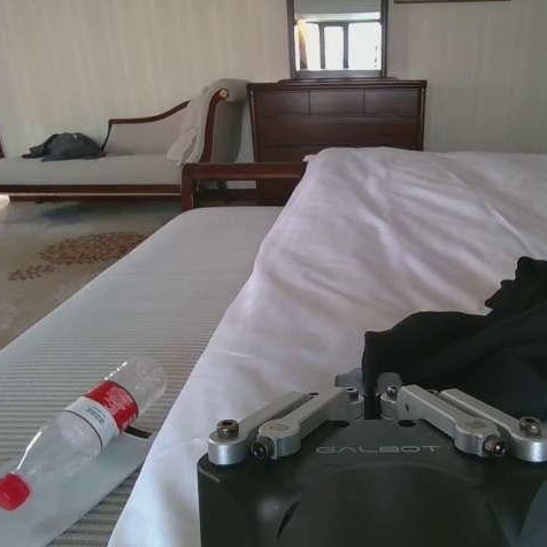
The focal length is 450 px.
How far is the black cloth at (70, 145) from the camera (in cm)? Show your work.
Real size ≈ 48.6 cm
Opposite edges: (29, 148), (97, 144)
Size in the image = √((97 - 29)² + (148 - 144)²) = 68 px
Depth = focal length × real size / size in the image = 450 × 48.6 / 68 = 321.6 cm
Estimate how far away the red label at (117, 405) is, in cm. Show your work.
Real size ≈ 5.6 cm
Opposite edges: (98, 386), (133, 420)
Size in the image = √((133 - 98)² + (420 - 386)²) = 49 px
Depth = focal length × real size / size in the image = 450 × 5.6 / 49 = 51.4 cm
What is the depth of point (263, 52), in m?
3.251
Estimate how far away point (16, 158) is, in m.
3.179
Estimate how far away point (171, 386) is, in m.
0.637
